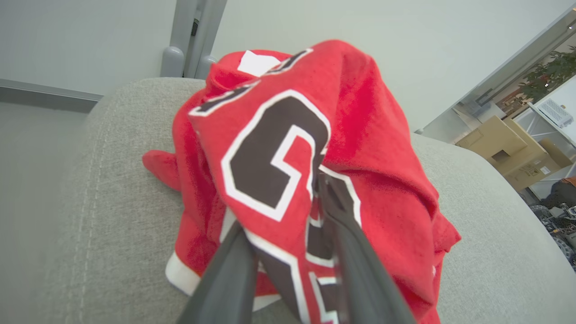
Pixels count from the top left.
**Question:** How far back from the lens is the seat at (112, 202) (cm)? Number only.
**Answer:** 14.0

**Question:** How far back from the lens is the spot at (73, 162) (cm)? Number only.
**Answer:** 17.1

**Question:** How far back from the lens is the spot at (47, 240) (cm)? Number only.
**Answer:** 14.1

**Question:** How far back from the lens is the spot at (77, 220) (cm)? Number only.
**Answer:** 13.6

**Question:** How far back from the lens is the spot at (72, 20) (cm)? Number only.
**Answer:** 35.0

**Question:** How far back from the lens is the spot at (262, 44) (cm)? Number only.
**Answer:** 48.8

